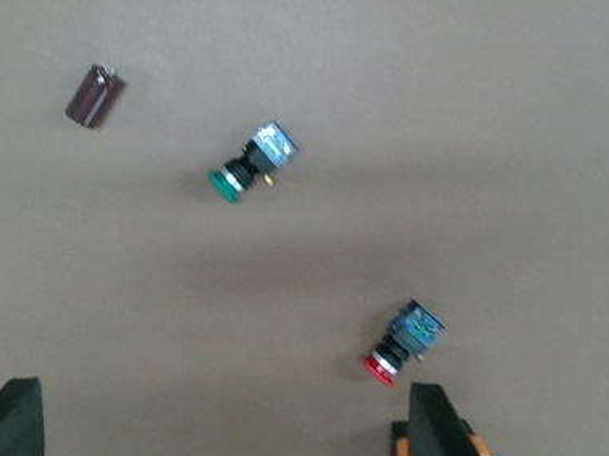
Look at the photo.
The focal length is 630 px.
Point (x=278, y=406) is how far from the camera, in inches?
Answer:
24.9 in.
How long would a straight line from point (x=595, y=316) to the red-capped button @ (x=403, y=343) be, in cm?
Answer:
19.9 cm.
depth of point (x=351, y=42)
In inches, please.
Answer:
22.0 in.
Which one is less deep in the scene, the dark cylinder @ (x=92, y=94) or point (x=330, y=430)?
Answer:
The dark cylinder @ (x=92, y=94).
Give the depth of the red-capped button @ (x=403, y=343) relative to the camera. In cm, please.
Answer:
59.7 cm.
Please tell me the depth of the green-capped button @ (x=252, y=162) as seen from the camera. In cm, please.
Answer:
55.2 cm.
